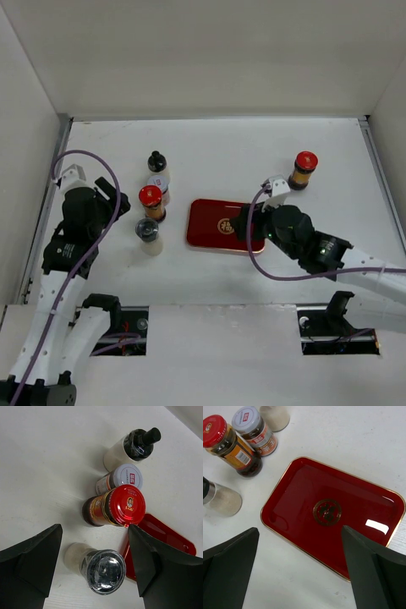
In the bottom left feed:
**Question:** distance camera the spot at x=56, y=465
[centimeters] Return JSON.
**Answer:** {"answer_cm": 34.7}

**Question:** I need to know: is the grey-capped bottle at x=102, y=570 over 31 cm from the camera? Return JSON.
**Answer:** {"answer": false}

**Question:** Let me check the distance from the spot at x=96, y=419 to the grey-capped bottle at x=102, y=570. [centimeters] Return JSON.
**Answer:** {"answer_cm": 35.3}

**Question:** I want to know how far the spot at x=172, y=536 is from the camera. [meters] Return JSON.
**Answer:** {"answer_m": 0.473}

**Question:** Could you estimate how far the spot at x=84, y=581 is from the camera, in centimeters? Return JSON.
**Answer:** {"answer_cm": 34.7}

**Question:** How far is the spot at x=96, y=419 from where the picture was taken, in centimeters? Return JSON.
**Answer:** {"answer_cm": 40.5}

